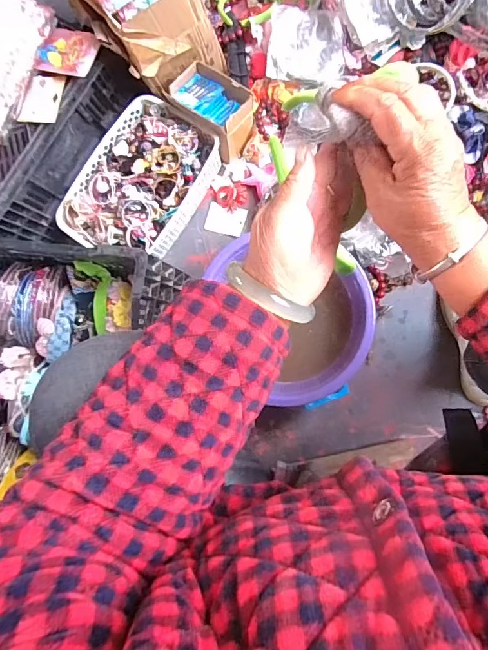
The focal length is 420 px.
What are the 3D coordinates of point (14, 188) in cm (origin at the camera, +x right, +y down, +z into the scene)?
(-36.8, -22.6, 70.7)

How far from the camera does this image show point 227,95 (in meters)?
0.752

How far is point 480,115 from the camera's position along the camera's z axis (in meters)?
0.721

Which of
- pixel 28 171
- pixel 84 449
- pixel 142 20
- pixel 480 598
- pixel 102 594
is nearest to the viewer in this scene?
pixel 480 598

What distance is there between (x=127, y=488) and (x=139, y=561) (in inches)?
1.79

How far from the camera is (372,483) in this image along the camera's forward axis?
0.888ft

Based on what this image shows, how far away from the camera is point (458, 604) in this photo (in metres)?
0.191

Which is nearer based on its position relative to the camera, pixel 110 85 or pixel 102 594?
pixel 102 594

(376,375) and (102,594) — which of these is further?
(376,375)

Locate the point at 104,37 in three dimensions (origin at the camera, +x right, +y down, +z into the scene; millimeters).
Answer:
(-214, -445, 627)

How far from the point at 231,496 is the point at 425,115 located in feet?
1.046

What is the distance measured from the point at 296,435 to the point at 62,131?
2.201ft

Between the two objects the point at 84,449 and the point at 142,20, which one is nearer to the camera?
the point at 84,449

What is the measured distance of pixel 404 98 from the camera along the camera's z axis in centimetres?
24.0

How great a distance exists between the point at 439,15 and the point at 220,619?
924 mm

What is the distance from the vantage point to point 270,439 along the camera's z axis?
0.809 meters

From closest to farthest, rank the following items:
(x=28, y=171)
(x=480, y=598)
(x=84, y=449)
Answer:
(x=480, y=598) < (x=84, y=449) < (x=28, y=171)

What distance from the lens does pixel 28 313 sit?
726 mm

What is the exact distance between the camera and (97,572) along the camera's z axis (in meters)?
0.250

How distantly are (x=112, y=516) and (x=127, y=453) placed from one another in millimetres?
34

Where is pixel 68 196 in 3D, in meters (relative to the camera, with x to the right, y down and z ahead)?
(-0.315, -0.238, 0.784)

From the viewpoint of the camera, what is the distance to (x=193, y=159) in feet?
2.470

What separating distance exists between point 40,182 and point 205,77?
34.9cm
